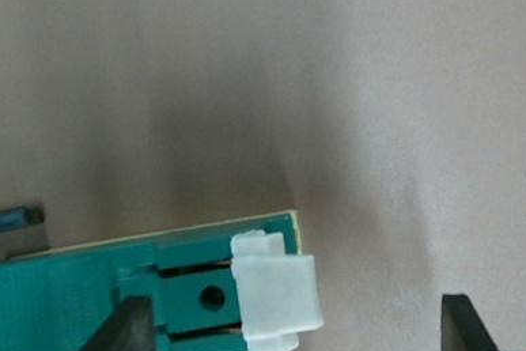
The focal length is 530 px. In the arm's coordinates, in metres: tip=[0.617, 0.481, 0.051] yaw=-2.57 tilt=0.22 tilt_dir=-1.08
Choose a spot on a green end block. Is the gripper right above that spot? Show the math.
Green end block: pixel (46, 302)
Where the gripper would land: (295, 318)
Error right in the picture ≈ -0.093 m
Error up in the picture ≈ -0.001 m
Picture right, in the arm's axes = (cos(yaw), sin(yaw)) = (cos(-2.57), sin(-2.57)) = (-0.841, -0.541)
Picture up, in the arm's axes = (-sin(yaw), cos(yaw)) = (0.541, -0.841)
Move = error right · picture right + error up · picture up = -0.093 · (-0.841, -0.541) + (-0.001) · (0.541, -0.841) = (0.078, 0.051) m
Goal = tip + move = (0.617, 0.481) + (0.078, 0.051) = (0.695, 0.532) m
Distance to move = √(0.078² + 0.051²) = 0.093 m
Lined up (within 0.02 m)? 0.093 ≥ 0.02, so no
